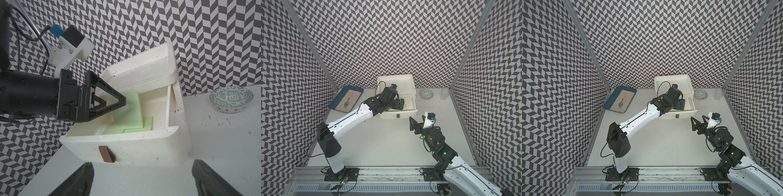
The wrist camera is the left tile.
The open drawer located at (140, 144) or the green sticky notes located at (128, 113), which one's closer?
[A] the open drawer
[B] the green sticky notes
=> A
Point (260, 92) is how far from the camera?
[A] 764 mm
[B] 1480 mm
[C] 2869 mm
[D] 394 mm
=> D
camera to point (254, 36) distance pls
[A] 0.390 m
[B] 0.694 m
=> A
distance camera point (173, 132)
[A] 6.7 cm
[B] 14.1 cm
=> B
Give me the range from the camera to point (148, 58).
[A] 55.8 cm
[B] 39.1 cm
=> B
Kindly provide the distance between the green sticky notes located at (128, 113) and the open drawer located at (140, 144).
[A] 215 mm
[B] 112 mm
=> B
